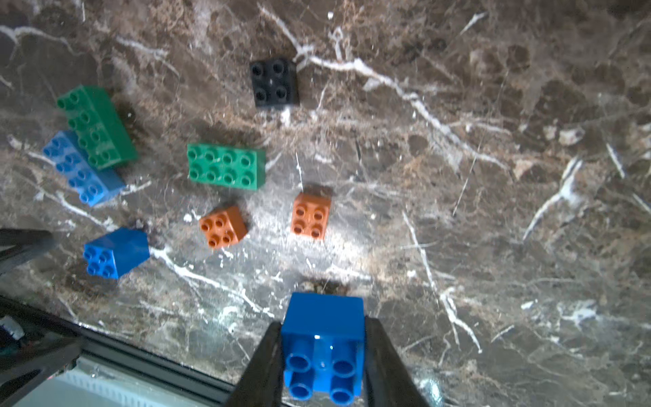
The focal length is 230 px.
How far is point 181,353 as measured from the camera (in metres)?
0.315

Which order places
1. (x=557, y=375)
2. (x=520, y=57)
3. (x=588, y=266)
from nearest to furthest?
1. (x=520, y=57)
2. (x=588, y=266)
3. (x=557, y=375)

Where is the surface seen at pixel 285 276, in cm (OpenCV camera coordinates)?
(-4.4, 7.6, 25.1)

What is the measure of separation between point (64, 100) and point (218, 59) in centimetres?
14.0

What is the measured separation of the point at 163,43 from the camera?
0.194m

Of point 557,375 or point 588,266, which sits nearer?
point 588,266

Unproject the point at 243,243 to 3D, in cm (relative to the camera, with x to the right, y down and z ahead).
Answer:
(-8.8, 4.1, 24.5)

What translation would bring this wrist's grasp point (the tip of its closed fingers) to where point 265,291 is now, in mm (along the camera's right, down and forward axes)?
(-69, 45, 166)

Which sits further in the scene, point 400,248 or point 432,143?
point 400,248

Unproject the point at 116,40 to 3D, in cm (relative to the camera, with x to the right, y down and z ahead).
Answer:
(-18.3, -13.2, 19.9)

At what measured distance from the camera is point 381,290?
0.784ft

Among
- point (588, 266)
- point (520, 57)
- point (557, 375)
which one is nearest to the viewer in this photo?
point (520, 57)

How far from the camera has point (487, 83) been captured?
0.563ft

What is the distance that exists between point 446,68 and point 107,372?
22.14 inches

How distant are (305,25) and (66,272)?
0.405 m

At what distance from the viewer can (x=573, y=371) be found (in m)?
0.237

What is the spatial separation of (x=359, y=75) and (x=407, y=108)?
0.045m

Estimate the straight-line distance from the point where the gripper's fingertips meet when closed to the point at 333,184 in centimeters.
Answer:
13.4

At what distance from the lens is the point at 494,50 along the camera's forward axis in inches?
6.50

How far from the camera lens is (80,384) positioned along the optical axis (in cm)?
36.4

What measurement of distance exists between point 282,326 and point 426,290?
0.629 feet

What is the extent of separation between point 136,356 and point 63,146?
287mm

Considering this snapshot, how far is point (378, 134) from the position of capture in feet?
0.633

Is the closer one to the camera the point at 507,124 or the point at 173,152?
the point at 507,124

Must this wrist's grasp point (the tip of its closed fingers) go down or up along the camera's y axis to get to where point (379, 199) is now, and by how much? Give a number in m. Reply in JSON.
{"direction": "up", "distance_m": 0.053}

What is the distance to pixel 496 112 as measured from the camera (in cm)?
17.6

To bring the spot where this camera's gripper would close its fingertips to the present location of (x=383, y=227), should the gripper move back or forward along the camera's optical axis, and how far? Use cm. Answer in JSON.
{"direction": "forward", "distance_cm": 12.3}
